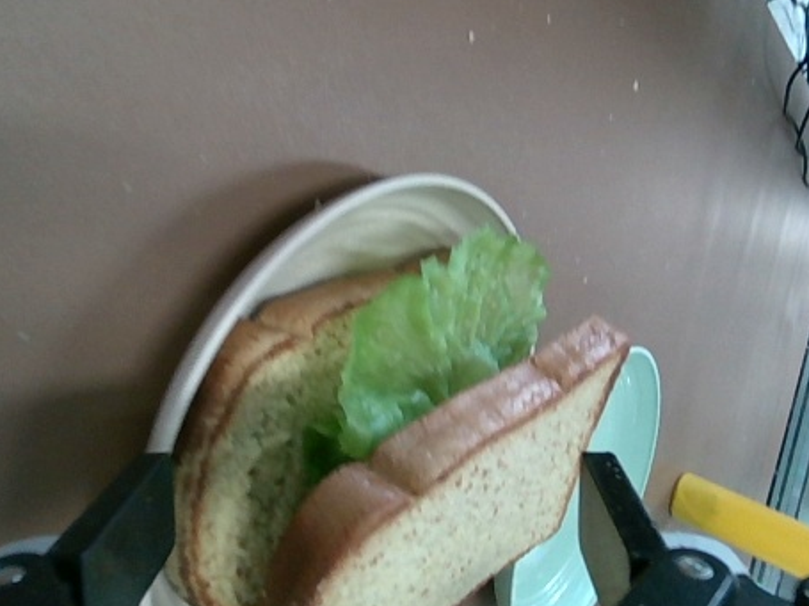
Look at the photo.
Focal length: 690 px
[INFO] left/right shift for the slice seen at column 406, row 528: 0.6 centimeters to the right.
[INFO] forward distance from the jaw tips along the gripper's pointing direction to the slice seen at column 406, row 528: 0.5 centimeters.
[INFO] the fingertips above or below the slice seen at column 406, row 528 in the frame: Above.
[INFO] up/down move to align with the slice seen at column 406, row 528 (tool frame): 1.9 centimeters down.
